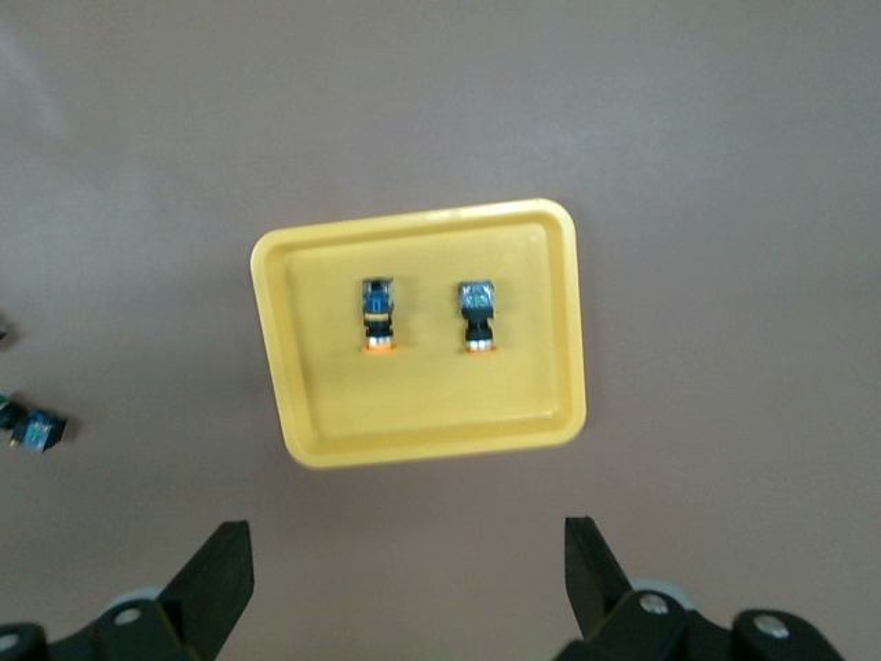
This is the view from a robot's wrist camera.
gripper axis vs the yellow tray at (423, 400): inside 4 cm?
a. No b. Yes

a.

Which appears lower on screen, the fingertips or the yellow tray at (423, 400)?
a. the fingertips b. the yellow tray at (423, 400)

a.

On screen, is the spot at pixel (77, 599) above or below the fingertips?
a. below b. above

a.

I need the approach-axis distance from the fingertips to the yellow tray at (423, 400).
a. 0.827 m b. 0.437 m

b.

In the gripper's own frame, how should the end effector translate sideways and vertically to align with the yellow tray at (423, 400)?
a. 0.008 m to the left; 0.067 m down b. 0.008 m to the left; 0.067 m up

a.

